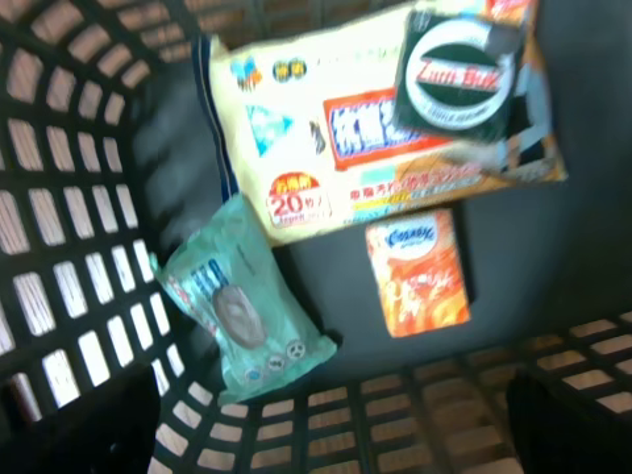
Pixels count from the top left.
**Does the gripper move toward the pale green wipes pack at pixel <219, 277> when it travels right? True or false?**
False.

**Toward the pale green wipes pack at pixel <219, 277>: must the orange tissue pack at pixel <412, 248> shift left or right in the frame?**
Left.

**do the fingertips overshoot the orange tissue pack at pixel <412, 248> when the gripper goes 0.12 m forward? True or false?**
False.

